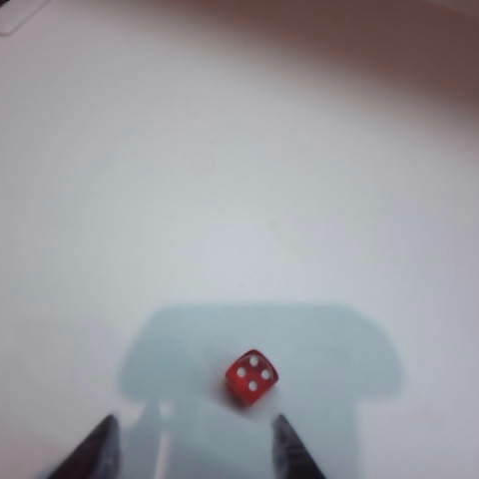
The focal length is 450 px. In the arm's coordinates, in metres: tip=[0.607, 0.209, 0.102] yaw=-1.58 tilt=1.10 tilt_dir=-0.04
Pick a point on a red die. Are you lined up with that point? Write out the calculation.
Red die: at (251, 374)
Going straight down, the gripper lands at: (201, 444)
Gap right in the image ≈ 0.014 m
Gap up in the image ≈ 0.016 m
Image right, in the arm's axes = (cos(yaw), sin(yaw)) = (cos(-1.58), sin(-1.58)) = (-0.009, -1.000)
Image up, in the arm's axes = (-sin(yaw), cos(yaw)) = (1.000, -0.009)
Move = gap right · image right + gap up · image up = 0.014 · (-0.009, -1.000) + 0.016 · (1.000, -0.009) = (0.016, -0.014) m
Target = tip + move = (0.607, 0.209) + (0.016, -0.014) = (0.623, 0.195) m
Length of the move = √(0.016² + (-0.014)²) = 0.021 m
Lined up (within 0.02 m)? 0.021 ≥ 0.02, so no
